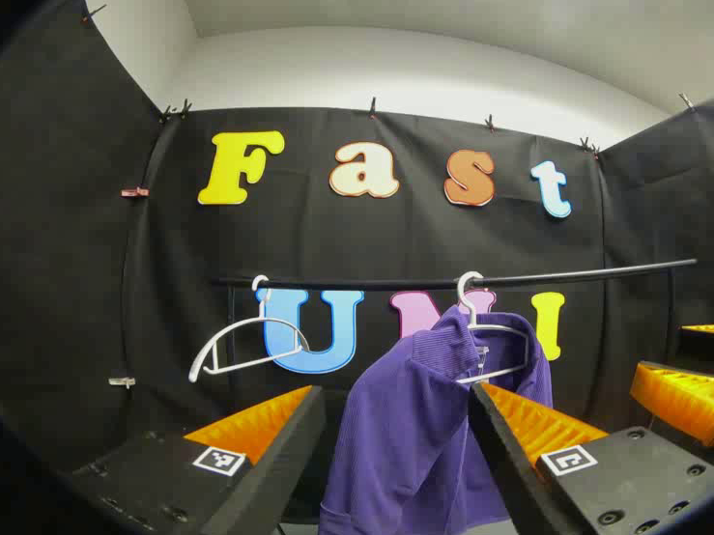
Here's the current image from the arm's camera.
Tell me how far it is between the black rail at (572, 275) and the purple jacket at (398, 461). (in cm) Digits only.
Answer:
41.6
distance from camera to the black rail at (572, 275)? (in cm) Digits only.
Answer:
39.8
Which has the lower depth value, the purple jacket at (398, 461) or the surface at (228, 429)?
Answer:
surface at (228, 429)
Which is nearest the camera out of the surface at (429, 47) and the surface at (414, 132)?
Answer:
surface at (414, 132)
